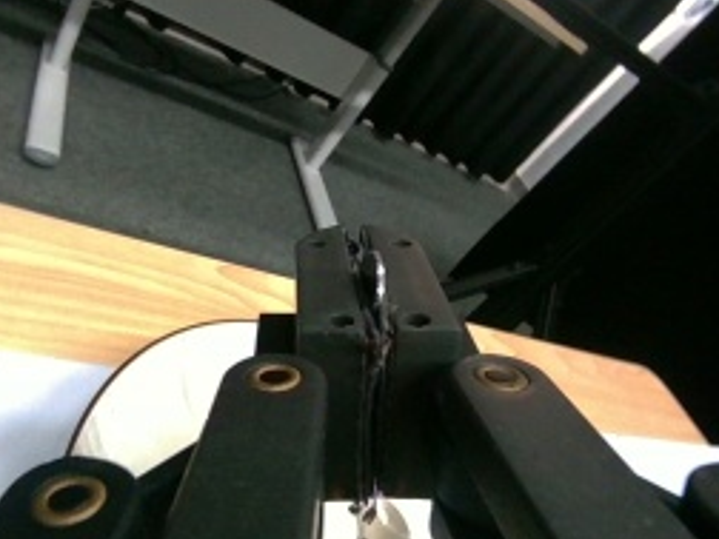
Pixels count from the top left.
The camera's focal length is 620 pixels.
Can you tell me whether pixel (446,500) or pixel (446,223) is closer to the camera? pixel (446,500)
which is deeper pixel (201,141) or pixel (480,98) pixel (480,98)
Who's closer to the camera, pixel (449,457) or pixel (289,289)? pixel (449,457)
Is pixel (149,106) more distant from the camera than 11 ft? no
Please determine how far apart pixel (446,223) and pixel (449,457) are. 7.2 ft
I'm wondering how far pixel (149,106) is from pixel (480,98). 4.5 ft
Judging from the image, how far is pixel (446,500) from pixel (289,289)? 0.9 ft
